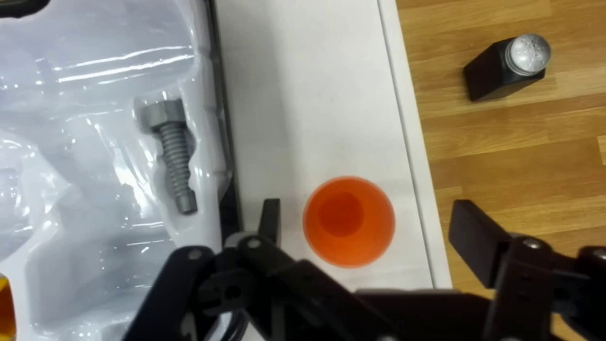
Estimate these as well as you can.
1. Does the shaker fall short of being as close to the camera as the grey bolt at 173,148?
yes
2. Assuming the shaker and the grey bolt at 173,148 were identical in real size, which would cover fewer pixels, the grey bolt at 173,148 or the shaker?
the shaker
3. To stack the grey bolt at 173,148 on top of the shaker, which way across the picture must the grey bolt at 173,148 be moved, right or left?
right
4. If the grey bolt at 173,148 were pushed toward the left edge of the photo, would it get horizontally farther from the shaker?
yes
